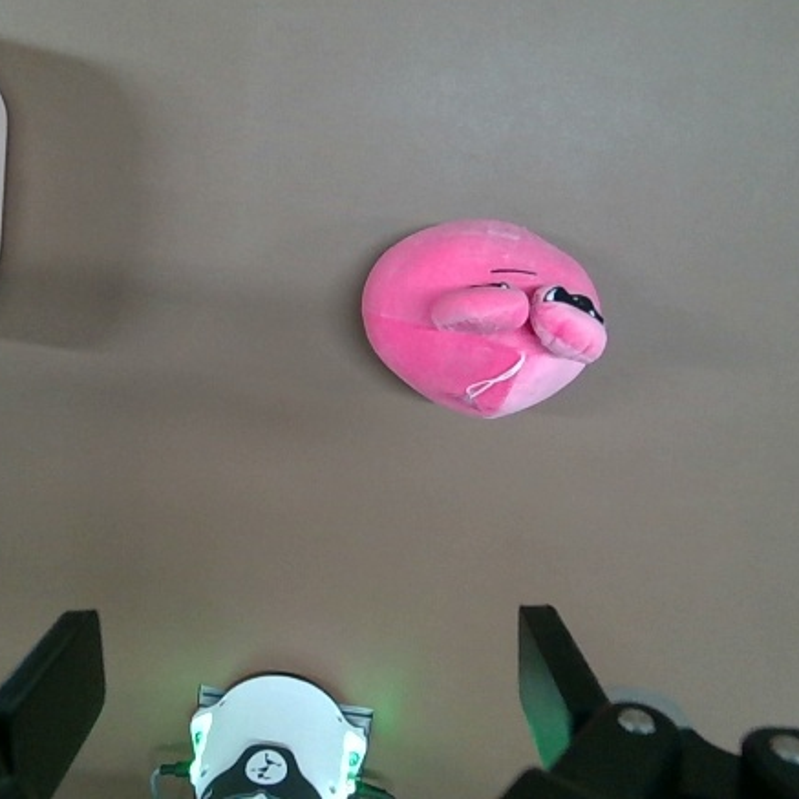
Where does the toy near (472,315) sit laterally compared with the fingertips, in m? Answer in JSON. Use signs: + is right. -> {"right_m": 0.086}
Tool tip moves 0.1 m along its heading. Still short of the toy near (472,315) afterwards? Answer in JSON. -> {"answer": true}
